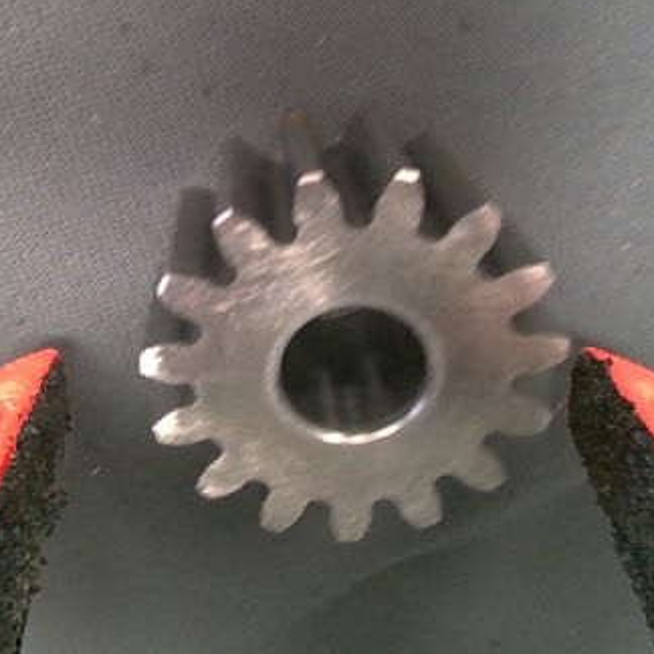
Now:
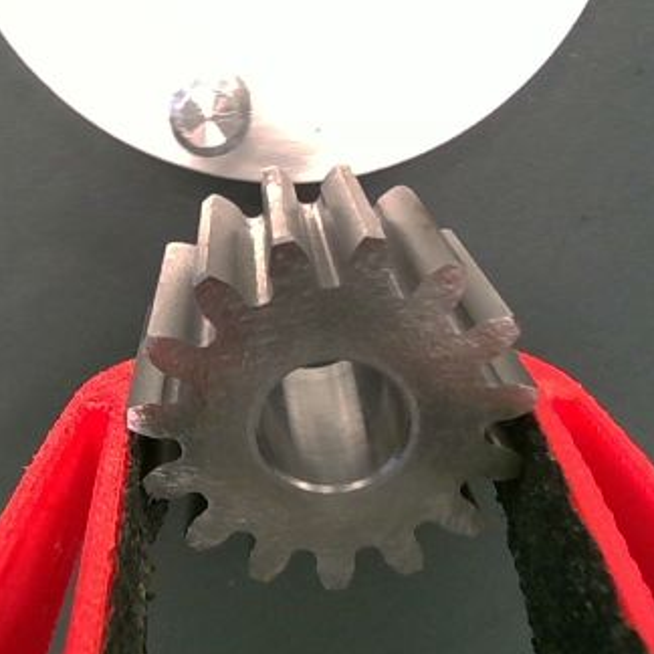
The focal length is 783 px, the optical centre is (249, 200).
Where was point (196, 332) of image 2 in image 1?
on the gripper
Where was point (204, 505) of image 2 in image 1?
on the gripper
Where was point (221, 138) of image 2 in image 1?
moved
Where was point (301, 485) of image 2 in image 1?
moved
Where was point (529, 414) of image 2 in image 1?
on the gripper
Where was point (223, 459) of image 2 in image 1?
on the gripper
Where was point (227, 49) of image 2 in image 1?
out of view
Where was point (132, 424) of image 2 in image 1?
on the gripper
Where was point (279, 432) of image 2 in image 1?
on the gripper
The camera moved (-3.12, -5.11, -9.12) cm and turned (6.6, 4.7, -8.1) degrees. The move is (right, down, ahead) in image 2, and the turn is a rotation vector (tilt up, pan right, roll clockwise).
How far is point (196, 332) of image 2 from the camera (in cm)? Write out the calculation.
Match in image 1: it moves with the camera, so can't triangulate
Depth by eye ≈ 7.7 cm
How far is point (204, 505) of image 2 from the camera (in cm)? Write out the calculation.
Match in image 1: it moves with the camera, so can't triangulate
Depth by eye ≈ 8.2 cm
